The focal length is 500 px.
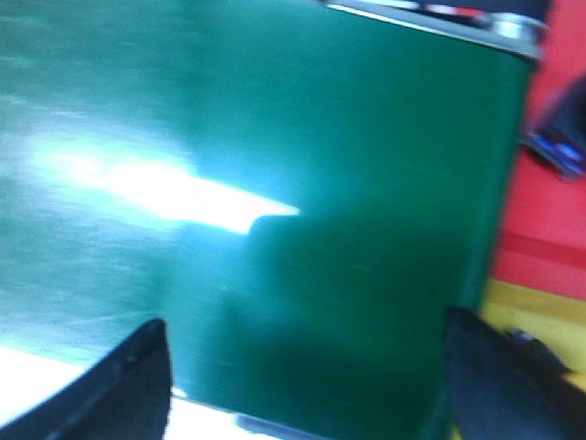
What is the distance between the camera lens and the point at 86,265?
0.18 m

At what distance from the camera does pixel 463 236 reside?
0.587ft

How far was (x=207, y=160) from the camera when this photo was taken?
0.18 meters

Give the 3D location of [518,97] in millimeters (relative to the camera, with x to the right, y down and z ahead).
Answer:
(82, -44, 181)

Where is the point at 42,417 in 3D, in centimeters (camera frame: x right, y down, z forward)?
(-3.8, 3.0, 7.7)

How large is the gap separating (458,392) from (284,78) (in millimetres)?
121

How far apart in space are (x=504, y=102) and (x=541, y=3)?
39mm

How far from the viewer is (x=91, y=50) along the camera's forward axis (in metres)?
0.18

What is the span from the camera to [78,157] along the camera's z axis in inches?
7.16

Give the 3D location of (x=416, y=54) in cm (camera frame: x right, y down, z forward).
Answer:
(4.5, -6.0, 18.1)

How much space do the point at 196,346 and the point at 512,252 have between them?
137 millimetres

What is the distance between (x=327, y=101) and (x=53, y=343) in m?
0.13

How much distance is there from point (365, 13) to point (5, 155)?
0.14 metres

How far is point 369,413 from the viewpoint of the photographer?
177mm

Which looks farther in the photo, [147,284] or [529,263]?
[529,263]

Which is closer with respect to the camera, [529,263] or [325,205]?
[325,205]

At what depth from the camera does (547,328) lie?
0.24 m

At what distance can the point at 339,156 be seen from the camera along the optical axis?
180 mm

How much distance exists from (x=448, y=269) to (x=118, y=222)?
119 mm

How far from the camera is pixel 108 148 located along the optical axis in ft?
0.60
